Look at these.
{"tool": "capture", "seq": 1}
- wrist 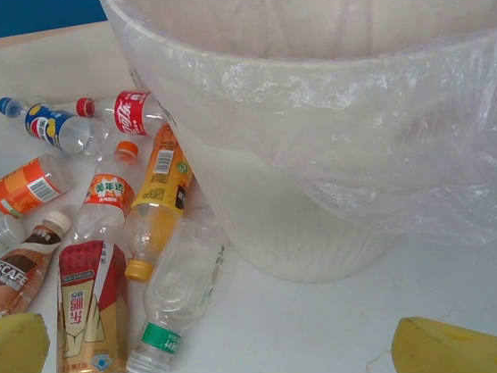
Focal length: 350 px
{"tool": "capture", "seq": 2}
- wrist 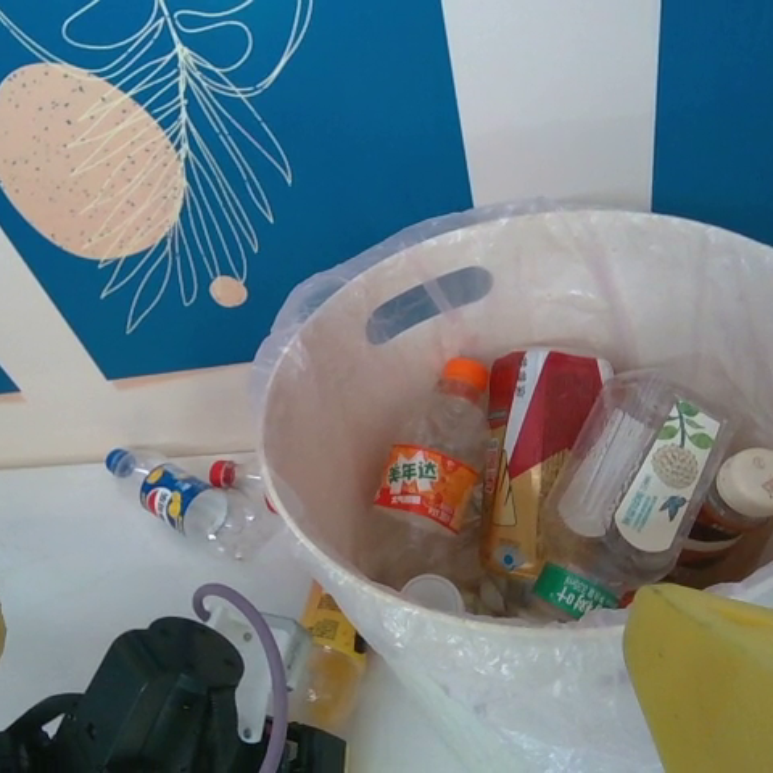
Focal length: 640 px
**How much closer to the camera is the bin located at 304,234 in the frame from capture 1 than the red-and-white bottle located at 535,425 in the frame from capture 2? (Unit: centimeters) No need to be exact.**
12 cm

